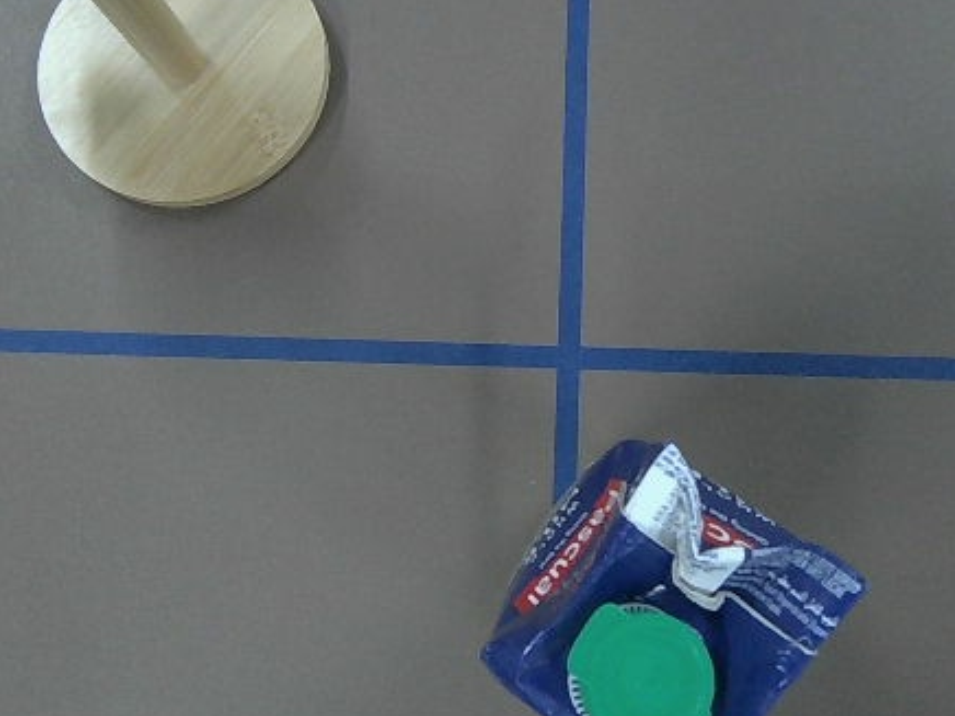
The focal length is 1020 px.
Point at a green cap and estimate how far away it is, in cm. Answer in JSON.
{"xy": [640, 682], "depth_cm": 22.9}
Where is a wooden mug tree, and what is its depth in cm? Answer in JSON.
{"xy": [185, 53], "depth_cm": 42.2}
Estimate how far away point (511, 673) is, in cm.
23.6
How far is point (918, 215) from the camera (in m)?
0.447
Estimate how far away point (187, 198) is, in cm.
43.4
